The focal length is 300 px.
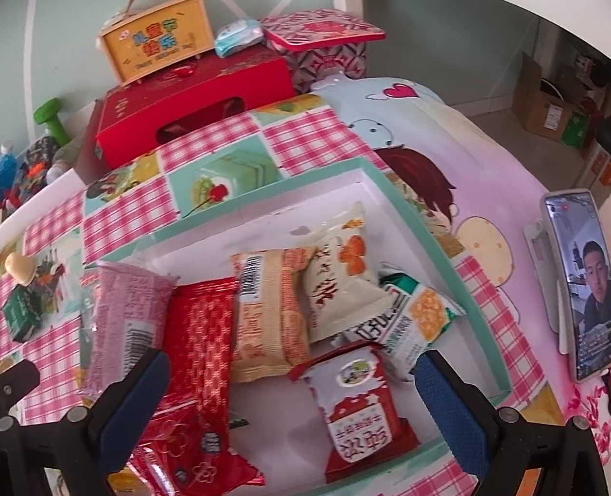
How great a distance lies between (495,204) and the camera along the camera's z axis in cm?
25.5

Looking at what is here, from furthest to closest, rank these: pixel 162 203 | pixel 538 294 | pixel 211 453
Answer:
pixel 162 203
pixel 538 294
pixel 211 453

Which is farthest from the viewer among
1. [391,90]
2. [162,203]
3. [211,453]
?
[391,90]

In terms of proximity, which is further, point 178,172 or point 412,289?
point 178,172

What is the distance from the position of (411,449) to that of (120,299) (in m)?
0.20

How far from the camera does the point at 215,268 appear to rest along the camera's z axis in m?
0.25

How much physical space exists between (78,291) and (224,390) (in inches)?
8.87

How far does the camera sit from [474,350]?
17.8 centimetres

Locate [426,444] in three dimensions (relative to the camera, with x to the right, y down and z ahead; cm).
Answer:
(7.4, 11.5, 13.9)

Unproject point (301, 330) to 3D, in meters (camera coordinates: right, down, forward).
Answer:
(-0.002, 0.050, 0.177)

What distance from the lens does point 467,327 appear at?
18.3 centimetres

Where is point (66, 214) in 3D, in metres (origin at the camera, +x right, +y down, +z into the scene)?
(-0.320, -0.050, 0.306)

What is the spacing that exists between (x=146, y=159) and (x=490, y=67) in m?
1.34

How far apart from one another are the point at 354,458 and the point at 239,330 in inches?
4.15

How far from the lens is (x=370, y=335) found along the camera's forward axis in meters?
0.17

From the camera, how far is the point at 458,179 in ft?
0.90

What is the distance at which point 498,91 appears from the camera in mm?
1059

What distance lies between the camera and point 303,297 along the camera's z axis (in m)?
0.21

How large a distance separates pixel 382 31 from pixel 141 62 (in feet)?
1.51

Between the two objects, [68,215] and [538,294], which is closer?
[538,294]

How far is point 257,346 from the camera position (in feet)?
0.56

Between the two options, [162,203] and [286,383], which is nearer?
[286,383]

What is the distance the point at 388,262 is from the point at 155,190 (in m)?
0.26
